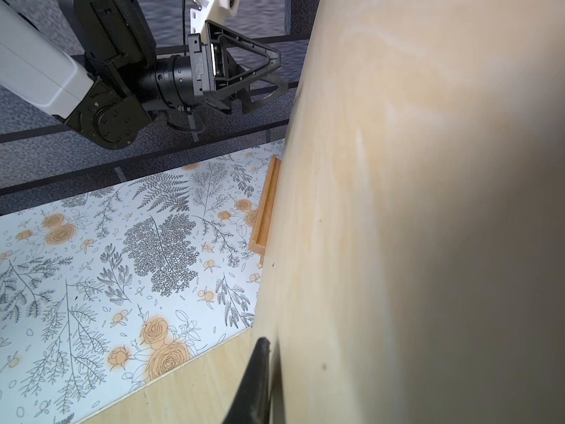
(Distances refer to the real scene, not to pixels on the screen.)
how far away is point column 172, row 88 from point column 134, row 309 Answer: Just about 10.4 in.
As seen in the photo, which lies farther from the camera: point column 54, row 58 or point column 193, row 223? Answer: It's point column 193, row 223.
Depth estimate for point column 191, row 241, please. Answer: I'd estimate 14.5 in.
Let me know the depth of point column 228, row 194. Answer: Point column 228, row 194 sits about 17.5 in away.
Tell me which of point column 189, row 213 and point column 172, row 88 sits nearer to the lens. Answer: The closer one is point column 172, row 88.
